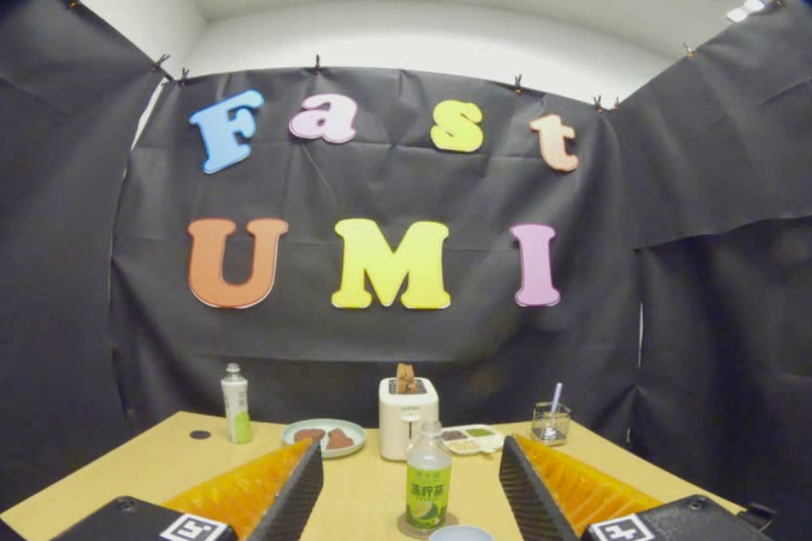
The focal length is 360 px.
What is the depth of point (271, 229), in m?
0.954
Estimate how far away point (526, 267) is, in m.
1.069
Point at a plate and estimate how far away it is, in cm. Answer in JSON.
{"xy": [320, 424], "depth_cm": 83.1}
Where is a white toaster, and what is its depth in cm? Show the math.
Position in the image: (399, 404)
Opposite edges: (378, 419), (437, 417)
Span in pixels = sqrt((437 - 378)^2 + (419 - 417)^2) = 59 px
Actual span: about 11.8 cm
Distance = focal length * actual span / span in pixels = 360 * 11.8 / 59 = 72.0 cm
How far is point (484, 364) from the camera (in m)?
1.031
